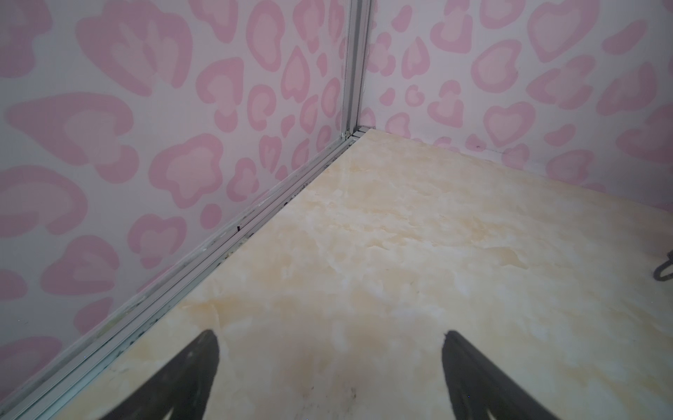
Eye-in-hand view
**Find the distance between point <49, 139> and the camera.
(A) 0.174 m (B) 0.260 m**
A

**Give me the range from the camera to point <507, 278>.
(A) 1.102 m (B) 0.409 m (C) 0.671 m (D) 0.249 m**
D

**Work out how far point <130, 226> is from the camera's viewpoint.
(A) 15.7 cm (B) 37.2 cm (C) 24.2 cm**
C

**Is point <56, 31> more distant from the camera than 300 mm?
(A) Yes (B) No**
B

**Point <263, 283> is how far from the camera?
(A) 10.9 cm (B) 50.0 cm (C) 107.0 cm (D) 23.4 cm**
D

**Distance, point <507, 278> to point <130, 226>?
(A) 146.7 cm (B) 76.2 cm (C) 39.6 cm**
C

